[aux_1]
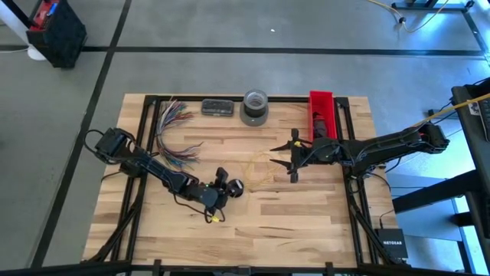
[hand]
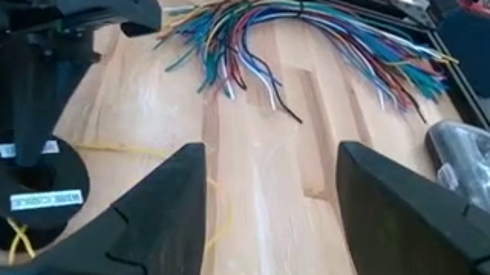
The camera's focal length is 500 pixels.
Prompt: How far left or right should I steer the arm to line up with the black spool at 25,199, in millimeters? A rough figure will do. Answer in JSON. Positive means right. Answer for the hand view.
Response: {"right_mm": -121}

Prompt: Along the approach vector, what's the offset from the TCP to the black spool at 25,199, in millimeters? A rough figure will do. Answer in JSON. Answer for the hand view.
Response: {"result_mm": 138}

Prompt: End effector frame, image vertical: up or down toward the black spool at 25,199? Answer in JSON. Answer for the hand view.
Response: {"result": "down"}

